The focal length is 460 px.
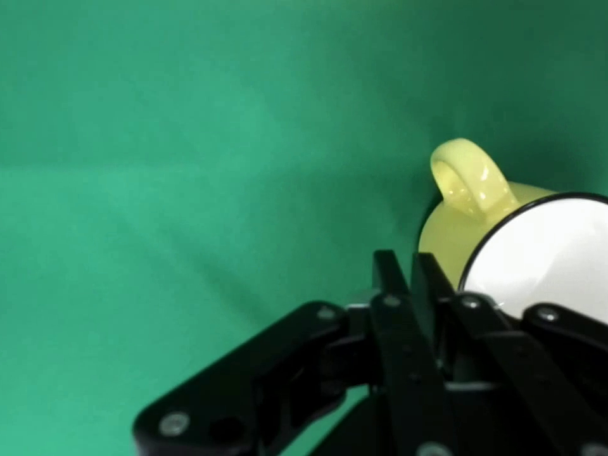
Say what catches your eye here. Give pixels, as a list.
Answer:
- mug (562, 253)

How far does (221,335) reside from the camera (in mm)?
297

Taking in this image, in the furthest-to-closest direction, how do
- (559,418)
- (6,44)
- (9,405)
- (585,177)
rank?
(9,405) → (585,177) → (6,44) → (559,418)

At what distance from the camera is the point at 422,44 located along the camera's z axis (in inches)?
10.06

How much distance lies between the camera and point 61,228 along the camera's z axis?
0.28m

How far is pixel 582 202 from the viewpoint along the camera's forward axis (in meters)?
0.20

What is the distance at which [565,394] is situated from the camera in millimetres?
82

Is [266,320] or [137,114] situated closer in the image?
[137,114]

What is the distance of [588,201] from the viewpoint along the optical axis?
0.20 m

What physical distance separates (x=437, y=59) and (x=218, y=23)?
0.397 ft

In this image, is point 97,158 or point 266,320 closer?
point 97,158

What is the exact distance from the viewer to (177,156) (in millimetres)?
267

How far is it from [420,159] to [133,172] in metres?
0.17

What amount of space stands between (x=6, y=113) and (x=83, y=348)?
0.14 metres

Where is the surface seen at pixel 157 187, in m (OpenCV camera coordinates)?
(-0.084, -0.023, 0.271)

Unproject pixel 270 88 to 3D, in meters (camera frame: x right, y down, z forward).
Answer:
(-0.018, -0.077, 0.259)

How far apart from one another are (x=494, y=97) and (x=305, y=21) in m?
0.12

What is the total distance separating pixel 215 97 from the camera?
259mm
